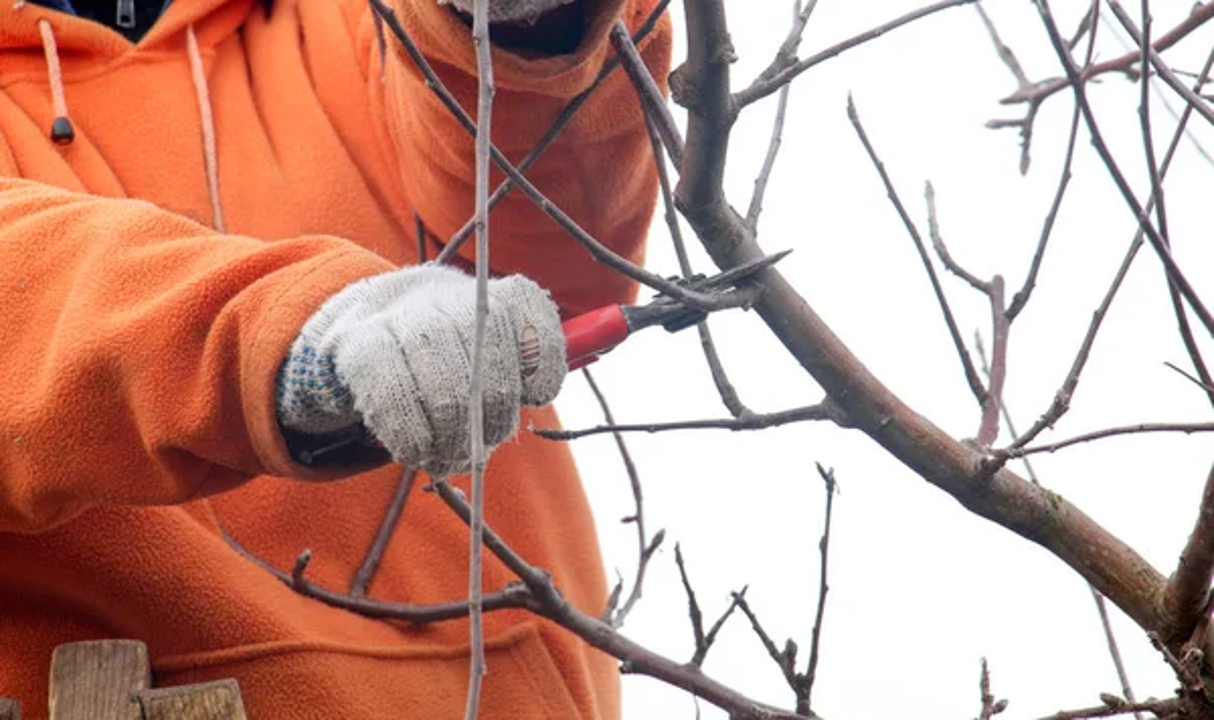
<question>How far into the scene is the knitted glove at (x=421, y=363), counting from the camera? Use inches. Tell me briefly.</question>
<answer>35.0 in or so.</answer>
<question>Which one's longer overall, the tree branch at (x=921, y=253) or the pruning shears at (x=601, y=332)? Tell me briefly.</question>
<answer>my pick is the pruning shears</answer>
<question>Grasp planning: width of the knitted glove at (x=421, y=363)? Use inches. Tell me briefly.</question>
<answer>About 4.3 in.</answer>
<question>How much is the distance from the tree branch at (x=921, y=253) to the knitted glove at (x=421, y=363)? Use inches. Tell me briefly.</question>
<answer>Straight line: 7.8 in.</answer>
